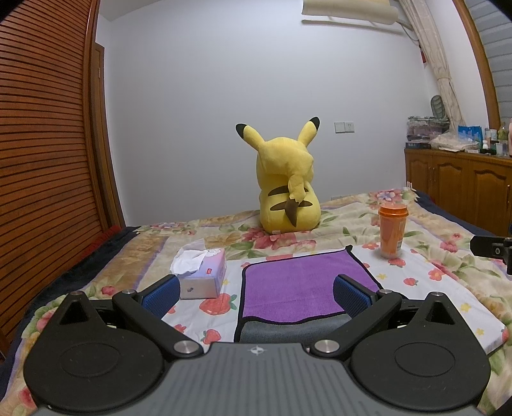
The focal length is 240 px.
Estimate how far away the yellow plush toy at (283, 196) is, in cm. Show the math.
Real size ~ 35.3 cm
Opposite edges: (279, 137), (287, 232)
Size in pixels = sqrt((287 - 279)**2 + (232 - 137)**2) = 95 px
Depth = focal length * real size / size in pixels = 240 * 35.3 / 95 = 89.2 cm
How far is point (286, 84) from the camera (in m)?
1.642
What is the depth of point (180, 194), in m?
1.863
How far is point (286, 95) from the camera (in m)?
1.669
